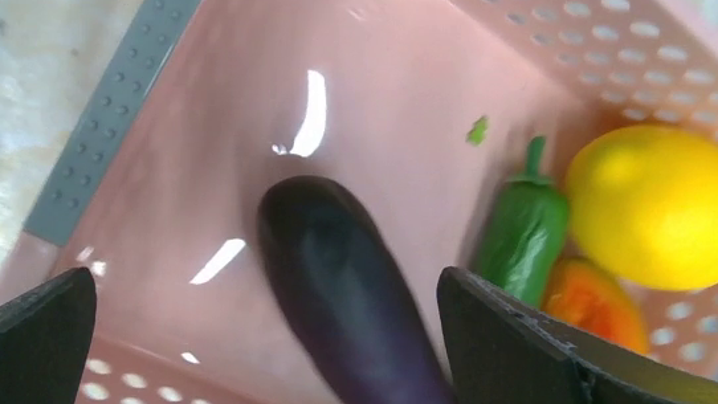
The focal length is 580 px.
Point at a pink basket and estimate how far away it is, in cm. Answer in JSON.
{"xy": [423, 5], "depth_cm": 23.4}
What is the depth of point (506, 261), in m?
0.242
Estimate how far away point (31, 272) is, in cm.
13.8
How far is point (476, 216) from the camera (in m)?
0.263
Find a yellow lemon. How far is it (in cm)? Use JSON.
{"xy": [668, 202], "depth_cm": 21.5}
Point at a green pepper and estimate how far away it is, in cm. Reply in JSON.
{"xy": [525, 231], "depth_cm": 23.9}
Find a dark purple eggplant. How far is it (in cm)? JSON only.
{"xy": [345, 300], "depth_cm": 20.3}
